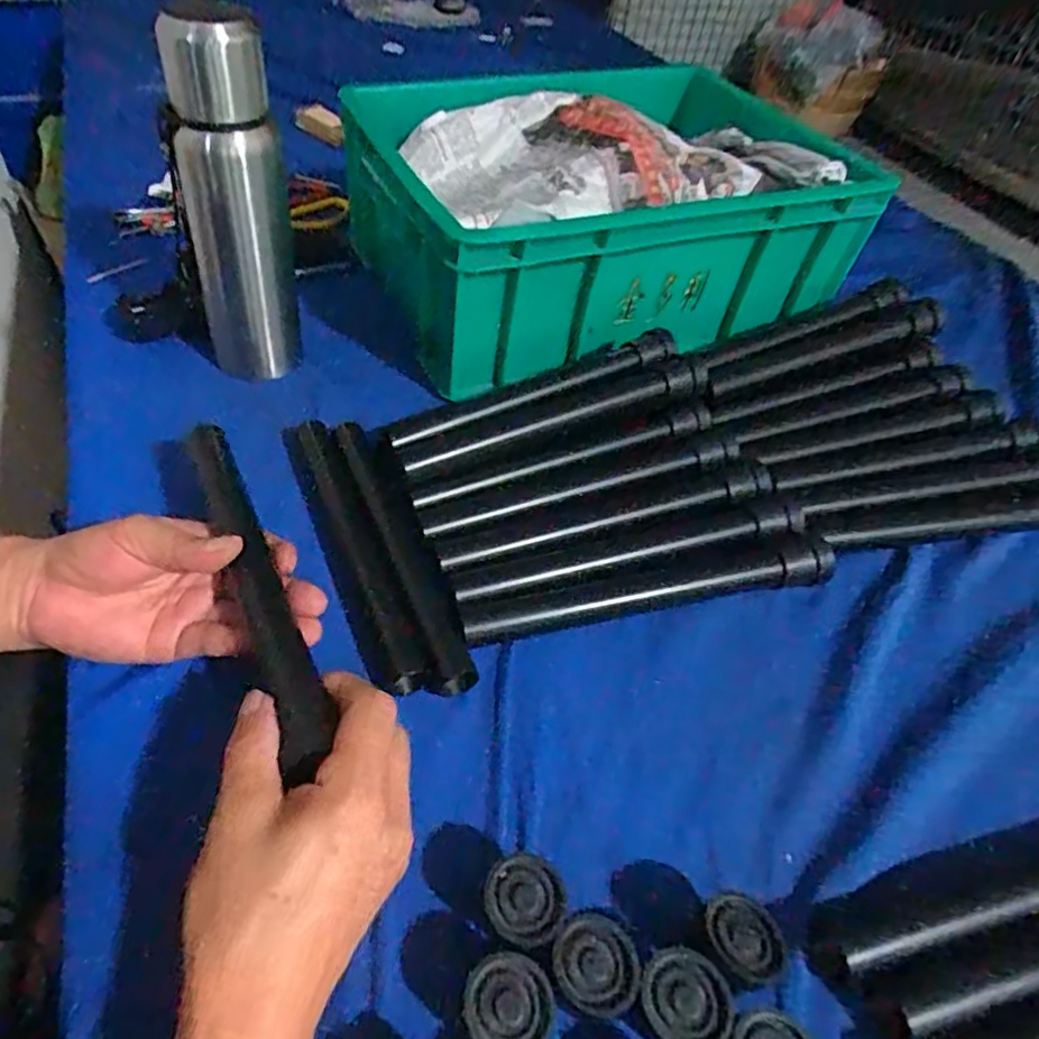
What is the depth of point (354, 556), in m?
0.45
